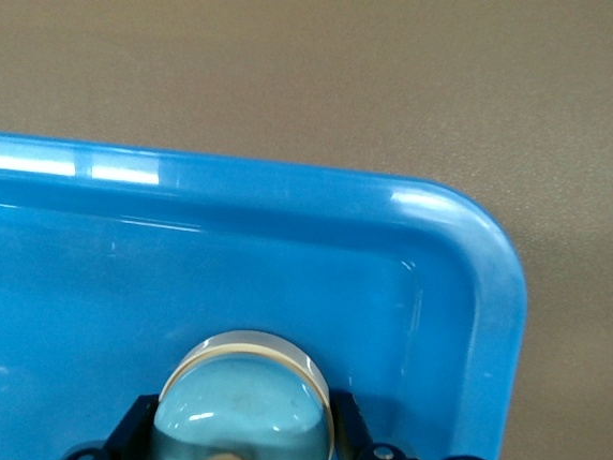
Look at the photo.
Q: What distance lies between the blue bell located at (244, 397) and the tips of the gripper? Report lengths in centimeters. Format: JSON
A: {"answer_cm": 4.6}
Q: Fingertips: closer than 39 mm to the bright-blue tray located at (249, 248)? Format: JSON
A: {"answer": false}
